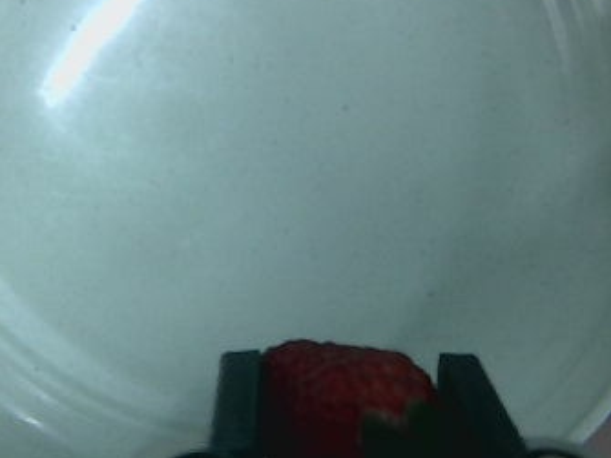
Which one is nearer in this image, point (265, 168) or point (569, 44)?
point (569, 44)

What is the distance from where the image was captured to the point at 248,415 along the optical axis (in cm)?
12.9

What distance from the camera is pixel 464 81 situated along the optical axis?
0.17 meters

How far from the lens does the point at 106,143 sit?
191 millimetres

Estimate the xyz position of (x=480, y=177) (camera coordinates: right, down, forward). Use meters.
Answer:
(0.036, -0.011, 0.177)

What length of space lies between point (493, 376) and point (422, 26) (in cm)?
7.8

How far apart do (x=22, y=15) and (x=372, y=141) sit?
0.08 m

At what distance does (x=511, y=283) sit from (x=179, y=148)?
0.255 feet

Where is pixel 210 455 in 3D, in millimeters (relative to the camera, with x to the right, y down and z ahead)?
(-12, 29, 111)

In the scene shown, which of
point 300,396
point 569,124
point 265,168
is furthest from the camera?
point 265,168

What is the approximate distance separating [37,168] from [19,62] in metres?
0.03

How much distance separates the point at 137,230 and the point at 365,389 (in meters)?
0.08

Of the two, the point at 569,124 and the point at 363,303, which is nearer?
the point at 569,124

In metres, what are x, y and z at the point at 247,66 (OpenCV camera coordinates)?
(-0.012, -0.034, 0.178)

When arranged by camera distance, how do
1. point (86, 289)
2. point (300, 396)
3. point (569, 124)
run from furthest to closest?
point (86, 289), point (569, 124), point (300, 396)

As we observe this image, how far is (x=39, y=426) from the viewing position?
0.22 m

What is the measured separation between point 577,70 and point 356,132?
4.6 cm

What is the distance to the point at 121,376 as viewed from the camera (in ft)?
0.71

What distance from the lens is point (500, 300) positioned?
0.18m

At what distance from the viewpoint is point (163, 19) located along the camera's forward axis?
0.18 m

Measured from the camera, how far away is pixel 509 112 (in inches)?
6.68

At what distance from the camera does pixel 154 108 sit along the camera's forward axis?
18.5 centimetres

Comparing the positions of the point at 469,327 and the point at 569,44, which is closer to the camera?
the point at 569,44
